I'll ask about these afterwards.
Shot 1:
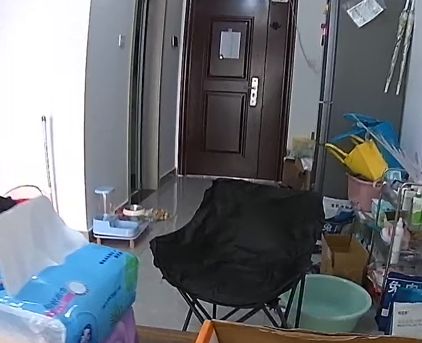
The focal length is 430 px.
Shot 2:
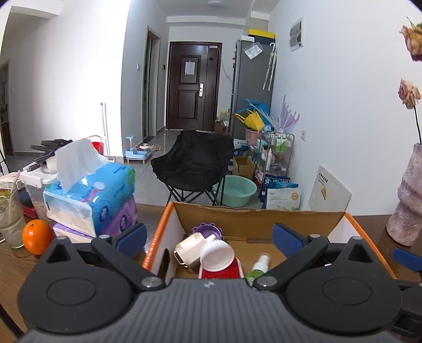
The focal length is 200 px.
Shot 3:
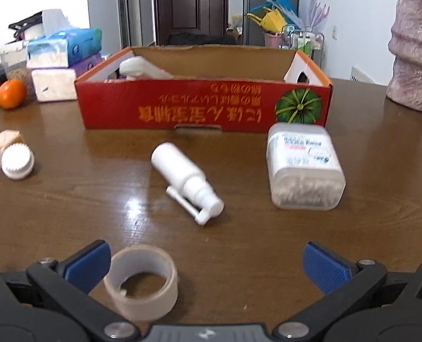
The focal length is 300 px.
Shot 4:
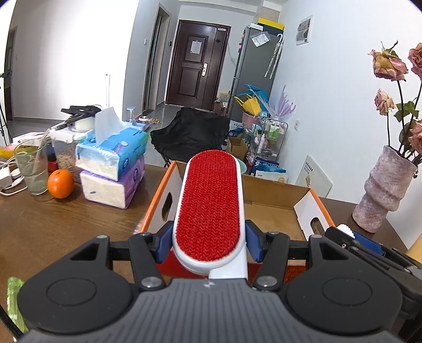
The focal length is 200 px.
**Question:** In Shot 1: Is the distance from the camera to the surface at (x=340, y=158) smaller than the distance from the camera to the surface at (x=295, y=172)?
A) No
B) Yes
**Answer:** B

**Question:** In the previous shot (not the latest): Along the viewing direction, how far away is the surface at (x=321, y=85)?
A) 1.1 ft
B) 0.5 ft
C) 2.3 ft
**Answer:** A

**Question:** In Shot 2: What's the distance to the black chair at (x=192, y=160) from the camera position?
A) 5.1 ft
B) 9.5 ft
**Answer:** A

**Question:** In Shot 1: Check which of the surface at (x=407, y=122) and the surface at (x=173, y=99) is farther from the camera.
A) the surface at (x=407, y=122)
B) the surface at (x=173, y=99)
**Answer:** B

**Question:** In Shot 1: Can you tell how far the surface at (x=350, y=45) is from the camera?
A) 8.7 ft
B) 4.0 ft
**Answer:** A

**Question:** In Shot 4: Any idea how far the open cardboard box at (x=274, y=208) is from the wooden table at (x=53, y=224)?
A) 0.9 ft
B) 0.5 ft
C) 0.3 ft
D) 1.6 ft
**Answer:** D

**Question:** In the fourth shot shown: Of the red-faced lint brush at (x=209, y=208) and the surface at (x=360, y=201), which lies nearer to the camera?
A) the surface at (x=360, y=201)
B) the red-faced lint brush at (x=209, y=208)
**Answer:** B

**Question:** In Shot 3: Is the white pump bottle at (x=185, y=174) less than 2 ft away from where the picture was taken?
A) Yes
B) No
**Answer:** A

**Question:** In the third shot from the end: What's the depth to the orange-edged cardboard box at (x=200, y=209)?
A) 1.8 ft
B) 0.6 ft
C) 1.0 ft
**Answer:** C

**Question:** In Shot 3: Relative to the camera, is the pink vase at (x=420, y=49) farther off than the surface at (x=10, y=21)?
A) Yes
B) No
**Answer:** B

